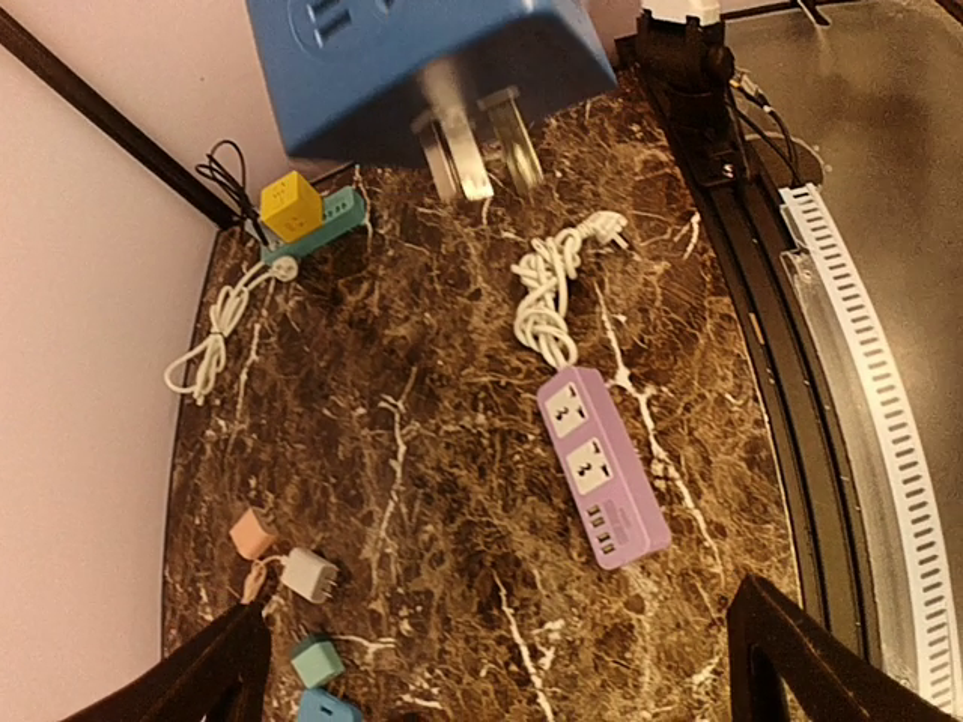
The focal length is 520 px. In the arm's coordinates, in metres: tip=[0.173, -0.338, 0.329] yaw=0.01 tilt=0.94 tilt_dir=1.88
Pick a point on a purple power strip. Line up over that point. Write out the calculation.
Purple power strip: at (620, 512)
Going straight down, the gripper lands at: (636, 602)
Offset right in the picture ≈ -0.001 m
Offset up in the picture ≈ 0.066 m
Picture right, in the arm's axes = (cos(yaw), sin(yaw)) = (cos(0.01), sin(0.01)) = (1.000, 0.010)
Picture up, in the arm's axes = (-sin(yaw), cos(yaw)) = (-0.010, 1.000)
Move = offset right * picture right + offset up * picture up = -0.001 * (1.000, 0.010) + 0.066 * (-0.010, 1.000) = (-0.002, 0.066) m
New position = tip + move = (0.173, -0.338) + (-0.002, 0.066) = (0.171, -0.272) m
Length of the move = sqrt((-0.002)^2 + 0.066^2) = 0.066 m
Lined up already (within 0.02 m)? 0.066 >= 0.02, so no
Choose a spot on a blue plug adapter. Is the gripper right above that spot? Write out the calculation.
Blue plug adapter: at (376, 81)
Going straight down, the gripper lands at: (636, 602)
Offset right in the picture ≈ 0.008 m (measured in the arm's xy plane; from this camera angle, the point appears left of the landing spot)
Offset up in the picture ≈ 0.084 m
Picture right, in the arm's axes = (cos(yaw), sin(yaw)) = (cos(0.01), sin(0.01)) = (1.000, 0.010)
Picture up, in the arm's axes = (-sin(yaw), cos(yaw)) = (-0.010, 1.000)
Move = offset right * picture right + offset up * picture up = 0.008 * (1.000, 0.010) + 0.084 * (-0.010, 1.000) = (0.007, 0.084) m
New position = tip + move = (0.173, -0.338) + (0.007, 0.084) = (0.180, -0.254) m
Length of the move = sqrt(0.007^2 + 0.084^2) = 0.084 m
Lined up (within 0.02 m)? 0.084 >= 0.02, so no
